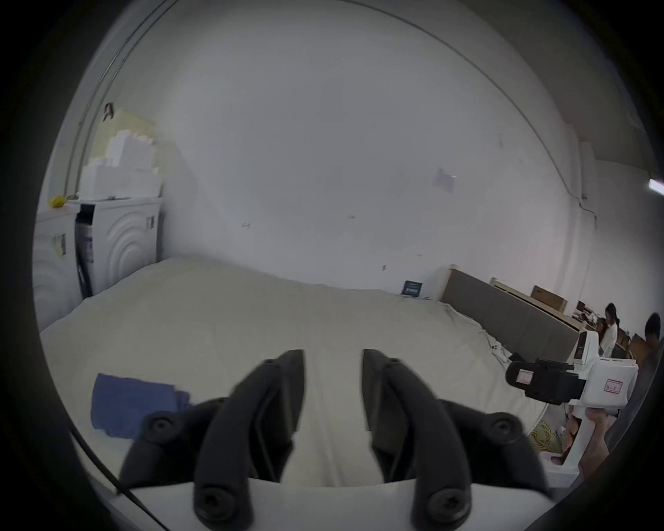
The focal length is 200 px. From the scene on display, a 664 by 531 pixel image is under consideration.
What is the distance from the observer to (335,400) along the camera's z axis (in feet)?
1.386

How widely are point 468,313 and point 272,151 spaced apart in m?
1.689

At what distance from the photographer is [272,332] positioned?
2.072ft

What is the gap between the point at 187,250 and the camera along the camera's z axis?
1.099m

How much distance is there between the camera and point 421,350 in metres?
0.723

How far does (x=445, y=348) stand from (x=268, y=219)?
121.2cm

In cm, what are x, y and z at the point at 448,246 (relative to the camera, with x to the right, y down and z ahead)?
(98.0, -16.5, 146.9)

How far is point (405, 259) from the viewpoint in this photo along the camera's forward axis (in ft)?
4.648

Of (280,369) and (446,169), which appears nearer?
(280,369)

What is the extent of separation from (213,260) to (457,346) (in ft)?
4.875

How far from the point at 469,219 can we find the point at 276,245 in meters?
1.616

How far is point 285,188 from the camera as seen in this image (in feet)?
3.730

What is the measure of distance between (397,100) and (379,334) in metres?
1.584

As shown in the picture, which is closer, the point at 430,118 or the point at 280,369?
the point at 280,369

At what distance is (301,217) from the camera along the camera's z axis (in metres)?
1.202

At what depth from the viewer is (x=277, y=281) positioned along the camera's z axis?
3.572 feet

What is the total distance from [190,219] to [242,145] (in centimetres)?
59.0

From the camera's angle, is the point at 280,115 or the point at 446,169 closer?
the point at 280,115

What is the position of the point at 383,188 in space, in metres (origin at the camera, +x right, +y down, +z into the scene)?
(0.349, -0.533, 1.246)

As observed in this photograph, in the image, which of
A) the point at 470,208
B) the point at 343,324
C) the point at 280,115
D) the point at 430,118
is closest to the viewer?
the point at 343,324

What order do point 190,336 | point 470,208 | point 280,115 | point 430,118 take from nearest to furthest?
point 190,336 → point 280,115 → point 430,118 → point 470,208

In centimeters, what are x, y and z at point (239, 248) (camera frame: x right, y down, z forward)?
(-59.8, -11.2, 117.4)

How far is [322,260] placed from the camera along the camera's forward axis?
1.295 metres
